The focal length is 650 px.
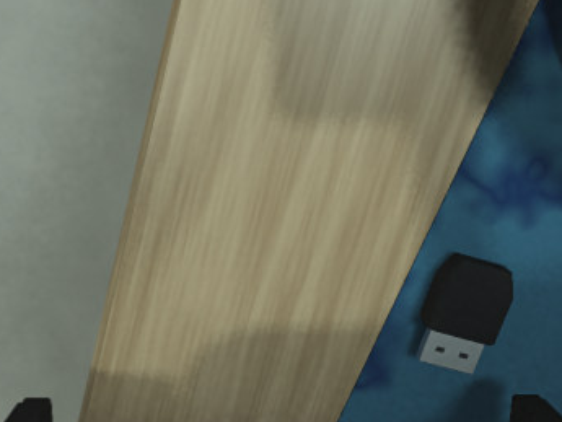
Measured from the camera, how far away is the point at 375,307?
16.5cm

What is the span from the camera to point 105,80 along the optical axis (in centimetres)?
78.1

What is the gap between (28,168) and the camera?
79.7 cm

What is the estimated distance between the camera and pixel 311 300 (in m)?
0.163

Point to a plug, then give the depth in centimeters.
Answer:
(465, 312), 15.7 centimeters

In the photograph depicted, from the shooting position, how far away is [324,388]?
0.169 meters

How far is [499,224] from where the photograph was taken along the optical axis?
16.1 centimetres
